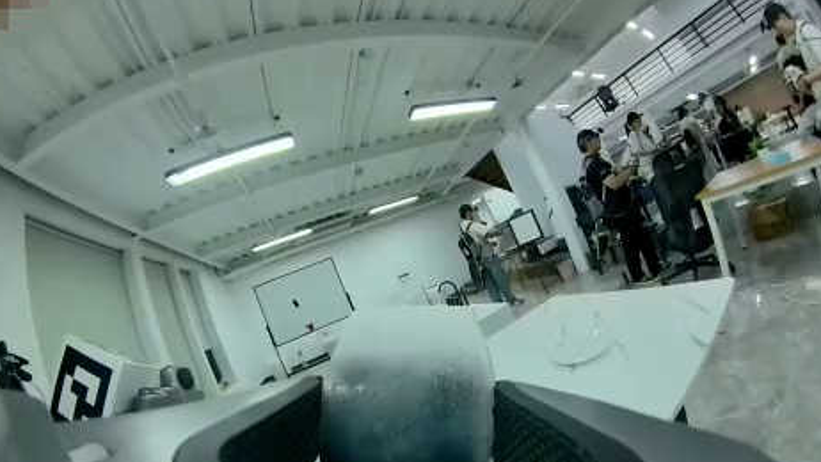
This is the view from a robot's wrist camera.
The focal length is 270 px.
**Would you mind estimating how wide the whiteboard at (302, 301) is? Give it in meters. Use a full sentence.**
For the whiteboard at (302, 301), the width is 1.22 m.

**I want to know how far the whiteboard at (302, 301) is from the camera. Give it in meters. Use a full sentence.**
The distance between the lens and the whiteboard at (302, 301) is 3.68 m.

